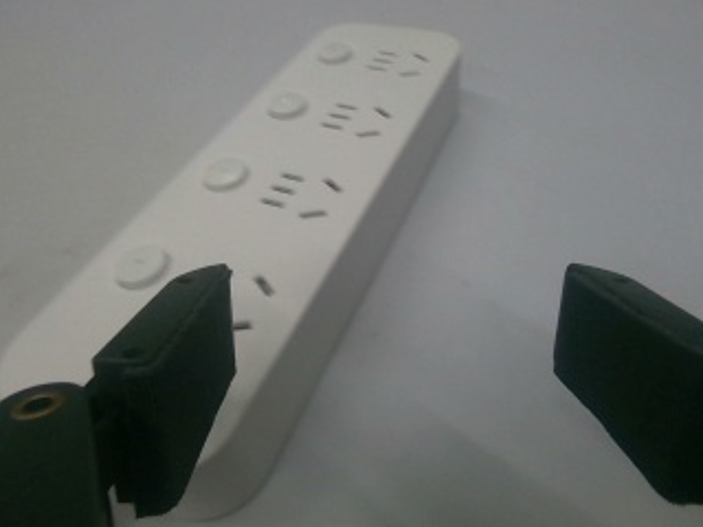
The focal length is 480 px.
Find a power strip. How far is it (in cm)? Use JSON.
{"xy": [286, 203], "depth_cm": 14.5}
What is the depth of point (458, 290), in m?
0.157
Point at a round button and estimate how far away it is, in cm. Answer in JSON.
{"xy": [139, 268], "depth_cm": 13.0}
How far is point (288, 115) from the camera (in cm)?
17.4
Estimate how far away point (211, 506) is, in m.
0.111
